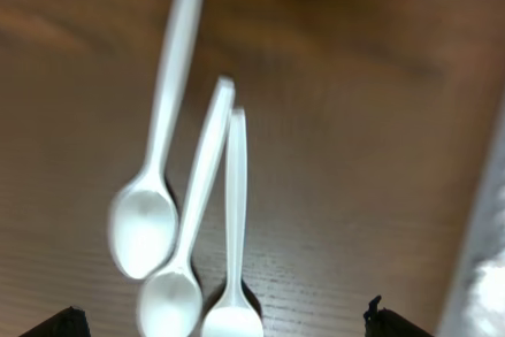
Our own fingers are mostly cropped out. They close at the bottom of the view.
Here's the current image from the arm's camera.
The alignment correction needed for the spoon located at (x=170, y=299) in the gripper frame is 31mm left and 82mm down.
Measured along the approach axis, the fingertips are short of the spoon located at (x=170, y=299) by 104mm.
